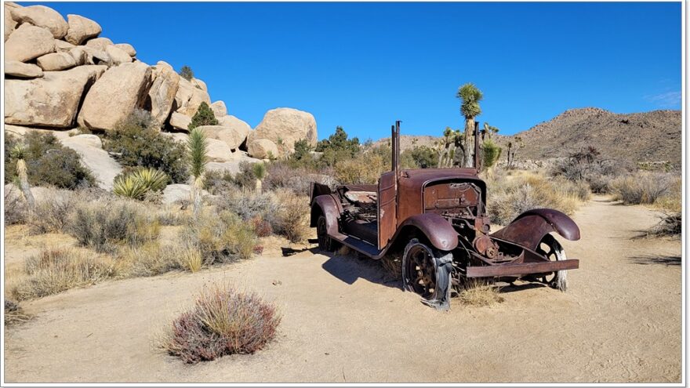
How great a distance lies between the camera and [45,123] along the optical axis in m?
26.8

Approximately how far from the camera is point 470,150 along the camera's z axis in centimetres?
1939

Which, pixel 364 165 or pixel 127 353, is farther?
pixel 364 165

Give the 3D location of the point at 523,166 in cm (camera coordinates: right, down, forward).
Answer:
(1703, -262, 4100)

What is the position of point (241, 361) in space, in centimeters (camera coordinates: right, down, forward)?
(-97, 157, 403)

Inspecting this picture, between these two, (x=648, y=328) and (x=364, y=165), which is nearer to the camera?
(x=648, y=328)

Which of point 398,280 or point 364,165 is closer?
point 398,280

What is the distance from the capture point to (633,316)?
4887 millimetres

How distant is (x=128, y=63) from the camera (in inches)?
1260

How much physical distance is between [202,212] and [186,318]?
30.7 feet

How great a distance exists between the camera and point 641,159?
3941cm

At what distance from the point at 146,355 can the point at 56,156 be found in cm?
1758

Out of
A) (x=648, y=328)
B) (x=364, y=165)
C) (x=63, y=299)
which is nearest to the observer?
(x=648, y=328)

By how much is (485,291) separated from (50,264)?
6903 mm

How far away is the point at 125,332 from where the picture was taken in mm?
4891

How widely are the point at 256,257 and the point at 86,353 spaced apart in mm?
4981

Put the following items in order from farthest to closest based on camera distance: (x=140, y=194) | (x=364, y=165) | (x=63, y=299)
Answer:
(x=364, y=165) > (x=140, y=194) > (x=63, y=299)

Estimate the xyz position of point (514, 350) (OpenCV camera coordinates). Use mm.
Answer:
(1632, 1508, 4129)

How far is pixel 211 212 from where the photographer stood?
527 inches

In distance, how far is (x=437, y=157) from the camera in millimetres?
35438

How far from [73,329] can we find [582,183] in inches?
775

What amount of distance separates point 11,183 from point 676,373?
20.4 m

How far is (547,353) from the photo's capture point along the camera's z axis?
13.3 feet
